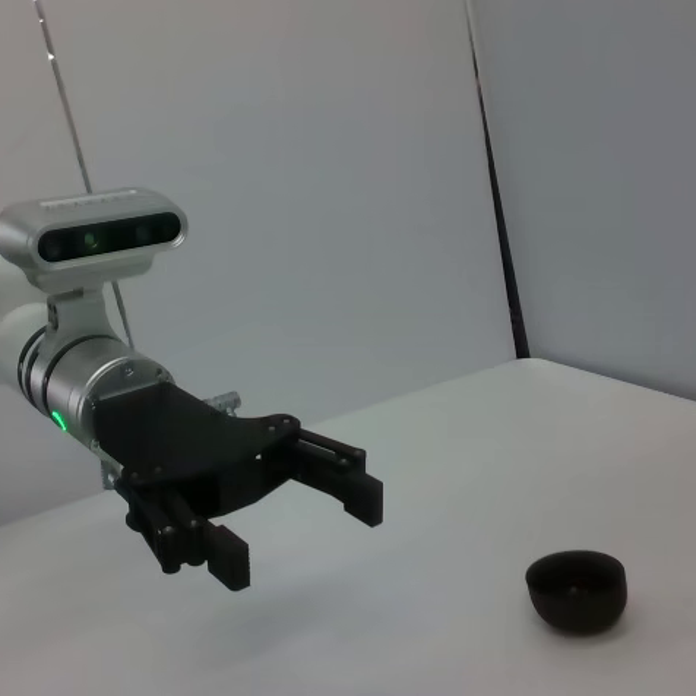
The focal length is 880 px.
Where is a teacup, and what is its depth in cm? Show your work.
Location: (576, 589)
Opposite edges: (576, 550), (576, 635)
Apparent size = 635 − 550 = 85 px
Actual size ≈ 4.7 cm
Depth = focal length × actual size / apparent size = 880 × 4.7 / 85 = 48.7 cm
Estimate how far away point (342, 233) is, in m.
0.86
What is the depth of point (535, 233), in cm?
87.9
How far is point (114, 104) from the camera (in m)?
0.77
